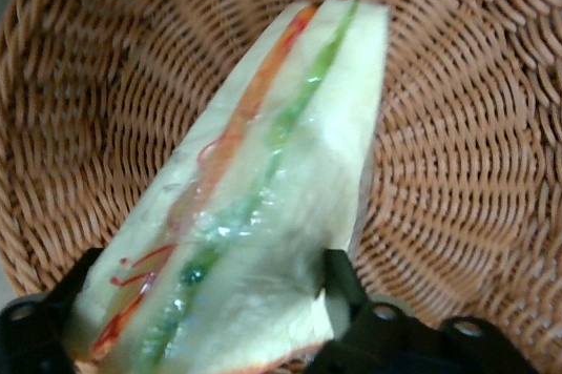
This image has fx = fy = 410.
How far does the sandwich @ <247, 207> sit to either side of the jaws? right by 1.1cm
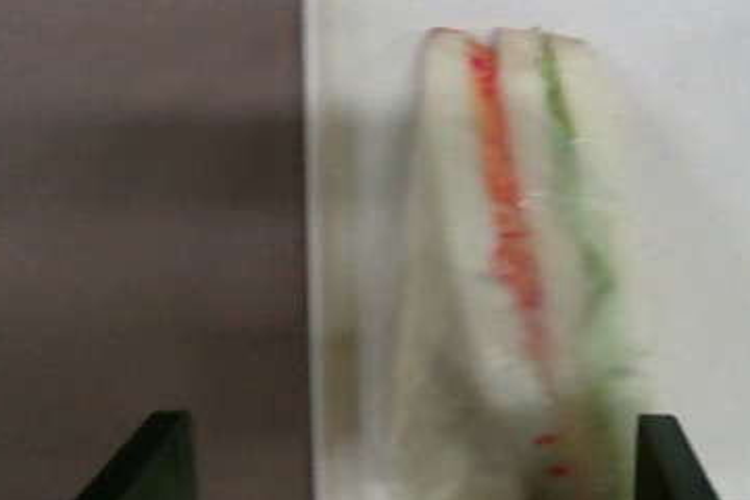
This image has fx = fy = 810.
How far does the small triangular sandwich @ <517, 309> sit to either side of the jaws? right by 2.1cm
